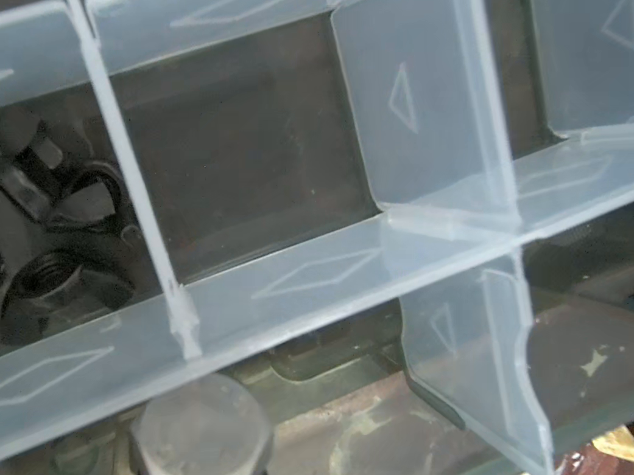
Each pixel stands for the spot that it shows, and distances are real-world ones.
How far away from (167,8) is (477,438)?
0.13 m

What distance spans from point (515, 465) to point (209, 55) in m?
0.14

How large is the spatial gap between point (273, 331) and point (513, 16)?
5.62 inches

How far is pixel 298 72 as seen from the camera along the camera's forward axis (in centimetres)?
13.4

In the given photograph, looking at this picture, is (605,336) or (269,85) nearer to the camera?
(269,85)

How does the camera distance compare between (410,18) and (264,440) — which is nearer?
(264,440)

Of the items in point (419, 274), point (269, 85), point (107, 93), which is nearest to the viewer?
point (107, 93)

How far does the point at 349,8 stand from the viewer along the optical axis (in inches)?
4.88

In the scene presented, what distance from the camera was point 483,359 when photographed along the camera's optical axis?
12.2cm

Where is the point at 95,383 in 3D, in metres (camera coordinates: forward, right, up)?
(0.075, -0.045, -0.028)

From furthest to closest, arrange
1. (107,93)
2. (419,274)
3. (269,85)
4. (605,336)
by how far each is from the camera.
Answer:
1. (605,336)
2. (269,85)
3. (419,274)
4. (107,93)

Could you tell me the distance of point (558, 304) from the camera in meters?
0.19

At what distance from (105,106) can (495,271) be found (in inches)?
3.58

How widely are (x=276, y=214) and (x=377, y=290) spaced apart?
5.8 cm

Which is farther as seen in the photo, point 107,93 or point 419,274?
point 419,274

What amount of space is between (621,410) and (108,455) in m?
0.15

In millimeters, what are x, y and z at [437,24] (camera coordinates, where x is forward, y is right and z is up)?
(97, 24, 43)

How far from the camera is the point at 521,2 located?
0.537 feet

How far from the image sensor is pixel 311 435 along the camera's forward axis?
0.15 metres

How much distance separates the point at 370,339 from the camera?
15.7 cm

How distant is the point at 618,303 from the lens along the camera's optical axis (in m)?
0.18

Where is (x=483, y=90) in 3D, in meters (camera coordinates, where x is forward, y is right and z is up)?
(0.093, 0.032, 0.028)

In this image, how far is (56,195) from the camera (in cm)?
9.7
